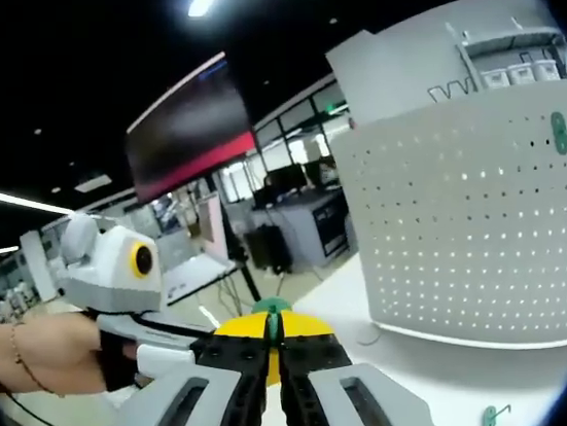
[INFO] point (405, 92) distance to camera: 201 centimetres
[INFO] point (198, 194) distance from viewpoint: 383 centimetres
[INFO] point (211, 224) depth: 78 centimetres
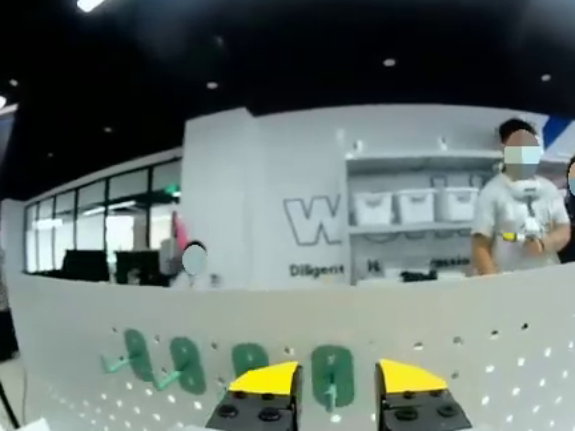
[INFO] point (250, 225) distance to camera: 279 centimetres
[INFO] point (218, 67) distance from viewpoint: 227 centimetres
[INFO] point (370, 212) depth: 198 centimetres
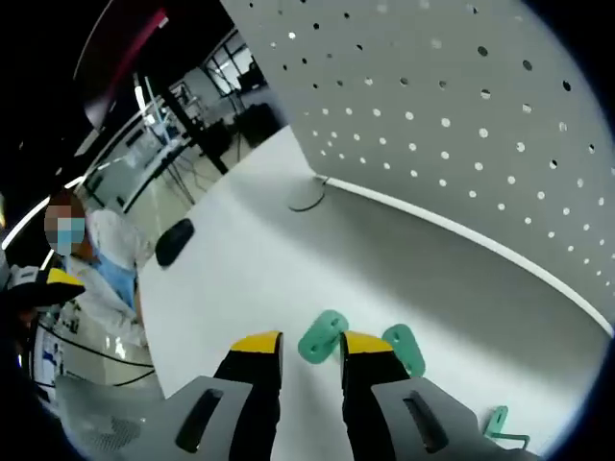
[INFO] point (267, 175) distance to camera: 33 centimetres
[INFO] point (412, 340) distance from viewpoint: 11 centimetres
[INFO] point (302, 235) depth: 22 centimetres
